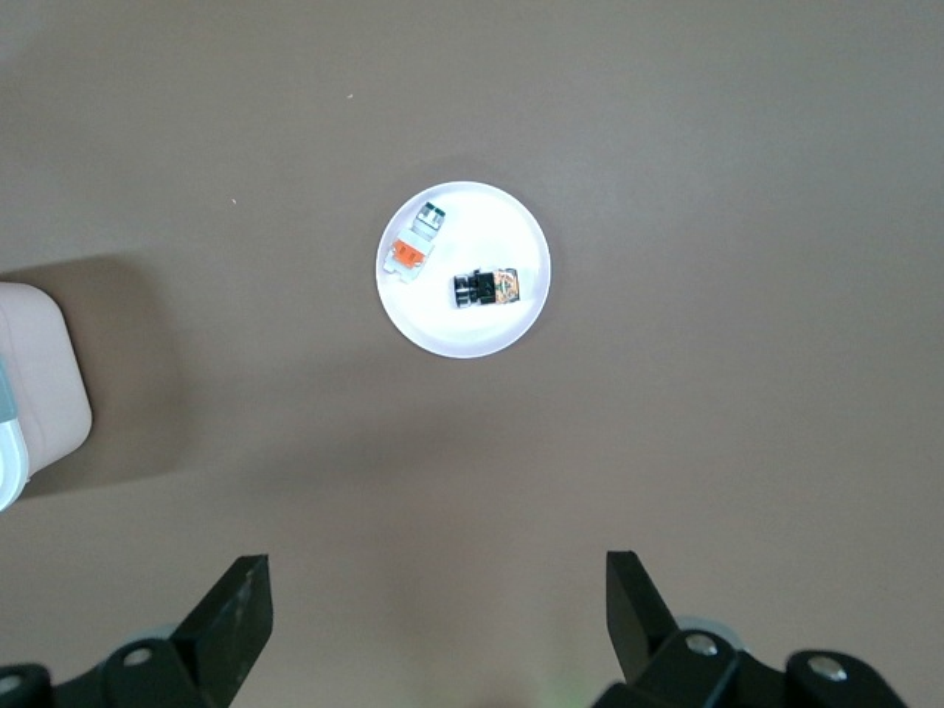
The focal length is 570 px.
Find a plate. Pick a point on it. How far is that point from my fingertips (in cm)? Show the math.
Where the fingertips would meet: at (437, 564), depth ~ 16.4 cm
Plate: at (490, 232), depth ~ 60.9 cm
Ahead = object depth - fingertip depth = 60.9 - 16.4 = 44.5 cm
Right of the fingertips ~ 2.7 cm
Down from the fingertips ~ -19.2 cm
Total distance = sqrt(ahead**2 + right**2 + down**2) = sqrt(44.5**2 + 2.7**2 + (-19.2)**2) = 48.5 cm
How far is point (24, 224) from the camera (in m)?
0.62
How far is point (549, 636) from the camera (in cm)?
68.4
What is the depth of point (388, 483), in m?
0.66
